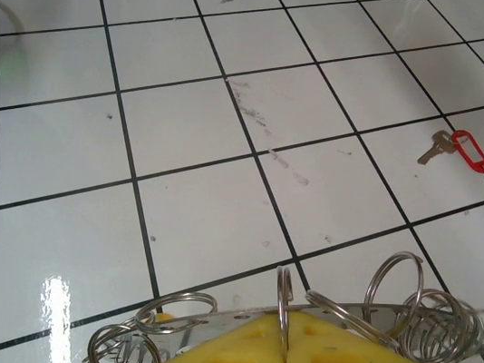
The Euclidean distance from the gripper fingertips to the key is 30.6 cm.
